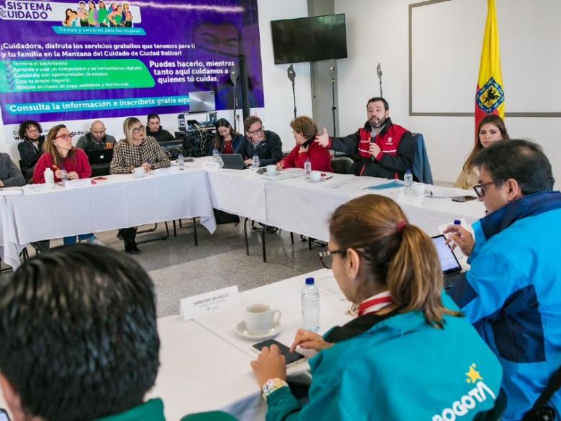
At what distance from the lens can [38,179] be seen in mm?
4552

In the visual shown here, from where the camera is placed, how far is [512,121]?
610cm

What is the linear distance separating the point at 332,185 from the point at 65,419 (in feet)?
10.8

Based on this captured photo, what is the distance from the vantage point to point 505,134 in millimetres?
3409

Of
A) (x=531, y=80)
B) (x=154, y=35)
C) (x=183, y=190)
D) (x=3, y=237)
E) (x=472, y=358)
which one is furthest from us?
(x=154, y=35)

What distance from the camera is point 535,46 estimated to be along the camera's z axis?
18.8ft

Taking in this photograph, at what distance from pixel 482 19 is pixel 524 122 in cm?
128

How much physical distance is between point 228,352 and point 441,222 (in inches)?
72.8

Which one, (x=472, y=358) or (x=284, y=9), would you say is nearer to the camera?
(x=472, y=358)

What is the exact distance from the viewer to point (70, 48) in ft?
21.1

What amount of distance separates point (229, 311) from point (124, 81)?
583cm

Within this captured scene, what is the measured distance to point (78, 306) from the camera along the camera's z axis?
0.62 meters

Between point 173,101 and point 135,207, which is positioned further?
point 173,101

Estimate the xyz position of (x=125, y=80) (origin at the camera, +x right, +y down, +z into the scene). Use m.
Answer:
(-2.00, -1.68, 6.92)

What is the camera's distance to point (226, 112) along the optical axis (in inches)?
304

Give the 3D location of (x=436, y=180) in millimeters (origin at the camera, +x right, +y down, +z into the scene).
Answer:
(2092, -404, 7155)

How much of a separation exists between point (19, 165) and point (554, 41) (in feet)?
19.9

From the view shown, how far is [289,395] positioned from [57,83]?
6.20 metres

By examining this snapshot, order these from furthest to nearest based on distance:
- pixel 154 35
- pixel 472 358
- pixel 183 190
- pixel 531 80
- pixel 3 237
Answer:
pixel 154 35
pixel 531 80
pixel 183 190
pixel 3 237
pixel 472 358

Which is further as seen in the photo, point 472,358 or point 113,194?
point 113,194

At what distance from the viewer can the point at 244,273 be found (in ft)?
13.8

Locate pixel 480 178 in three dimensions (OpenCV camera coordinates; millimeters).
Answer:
(656, -103, 1749)

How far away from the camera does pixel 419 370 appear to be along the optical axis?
981mm
